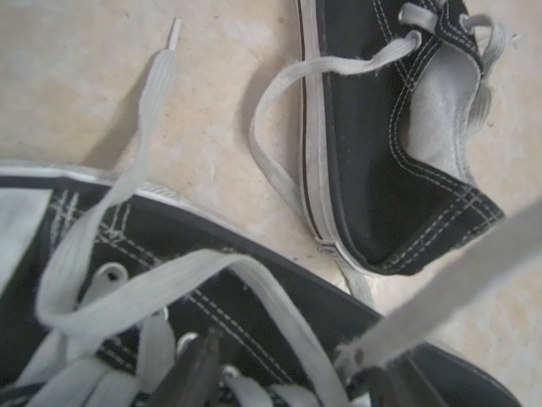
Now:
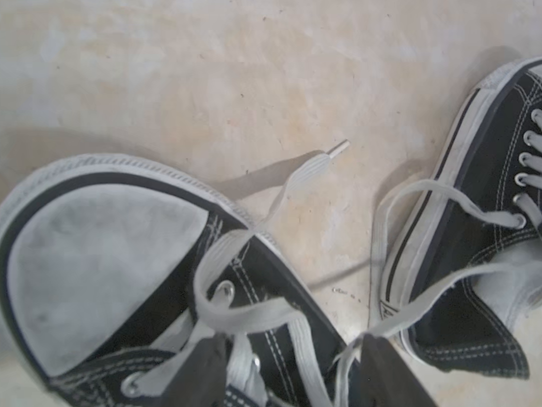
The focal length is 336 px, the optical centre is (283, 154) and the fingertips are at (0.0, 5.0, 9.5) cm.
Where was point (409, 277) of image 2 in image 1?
[324, 199]
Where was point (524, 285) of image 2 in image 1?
[457, 107]
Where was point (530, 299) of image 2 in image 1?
[471, 116]
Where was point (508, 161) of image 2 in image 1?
out of view
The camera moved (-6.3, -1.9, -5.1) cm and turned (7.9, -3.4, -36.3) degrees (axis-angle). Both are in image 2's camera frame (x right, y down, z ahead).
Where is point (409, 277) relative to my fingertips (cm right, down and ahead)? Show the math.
In image 1: (324, 199)
Lens distortion: small
With the camera's turn undone = (324, 199) rotated by (-7.9, 3.4, 36.3) degrees = (294, 267)
Disparity in x = 294 − 409 = -115 px
Pixels from centre = 294 − 283 = 11 px
Depth = (focal length × move right − pixels from centre × move ahead) / disparity = (336 × (-6.3) − 11 × (-5.1)) / (-115) = (-2116.8 − (-56.1)) / (-115) = -2060.7 / (-115) = 17.9 cm
Right of the camera ≈ 6.7 cm
Down from the camera ≈ 6.1 cm
Offset = (right, down, depth) − fingertips = (6.7, 6.1, 17.9) − (0.0, 5.0, 9.5) = (6.7, 1.1, 8.4) cm
If I closed now, would that point be between the fingertips? no
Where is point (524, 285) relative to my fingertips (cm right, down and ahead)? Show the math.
In image 1: (457, 107)
Lens distortion: small
With the camera's turn undone = (457, 107) rotated by (-7.9, 3.4, 36.3) degrees = (464, 273)
Disparity in x = 464 − 524 = -60 px
Pixels from centre = 464 − 283 = 181 px
Depth = (focal length × move right − pixels from centre × move ahead) / disparity = (336 × (-6.3) − 181 × (-5.1)) / (-60) = (-2116.8 − (-923.1)) / (-60) = -1193.7 / (-60) = 19.9 cm
Right of the camera ≈ 14.2 cm
Down from the camera ≈ 7.2 cm
Offset = (right, down, depth) − fingertips = (14.2, 7.2, 19.9) − (0.0, 5.0, 9.5) = (14.2, 2.2, 10.4) cm
If I closed now, would that point be between the fingertips? no
